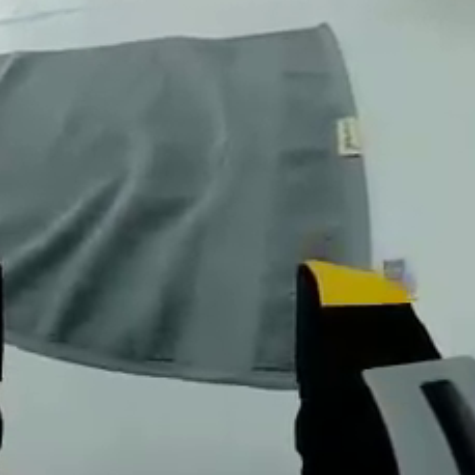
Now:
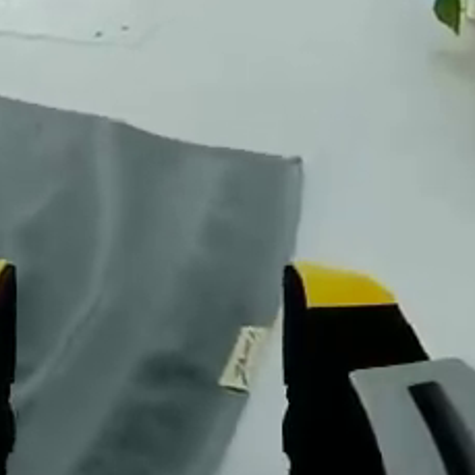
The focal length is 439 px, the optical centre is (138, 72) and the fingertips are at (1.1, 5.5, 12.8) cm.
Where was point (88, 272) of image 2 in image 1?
[209, 123]
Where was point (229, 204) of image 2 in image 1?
[291, 61]
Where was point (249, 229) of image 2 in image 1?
[313, 70]
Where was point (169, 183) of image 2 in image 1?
[238, 63]
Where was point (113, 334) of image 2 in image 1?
[249, 153]
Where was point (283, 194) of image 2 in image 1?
[325, 45]
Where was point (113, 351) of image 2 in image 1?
[255, 161]
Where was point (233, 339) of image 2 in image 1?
[334, 129]
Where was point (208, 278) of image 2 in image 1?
[300, 104]
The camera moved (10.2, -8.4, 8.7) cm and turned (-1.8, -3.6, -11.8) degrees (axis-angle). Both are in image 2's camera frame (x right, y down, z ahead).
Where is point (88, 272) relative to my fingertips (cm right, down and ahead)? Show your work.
In image 1: (209, 123)
Lens distortion: too large to triangulate
Depth by eye ≈ 25.8 cm
Right of the camera ≈ -3.2 cm
Down from the camera ≈ 12.8 cm
Offset = (right, down, depth) - fingertips = (-3.2, 12.8, 25.8) - (1.1, 5.5, 12.8) = (-4.3, 7.3, 13.0) cm
Between the fingers? no
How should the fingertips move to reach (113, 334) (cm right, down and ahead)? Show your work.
In image 1: (249, 153)
Lens distortion: too large to triangulate
Depth by eye ≈ 21.8 cm
Right of the camera ≈ -1.5 cm
Down from the camera ≈ 15.1 cm
Offset = (right, down, depth) - fingertips = (-1.5, 15.1, 21.8) - (1.1, 5.5, 12.8) = (-2.6, 9.6, 9.0) cm
Between the fingers? no
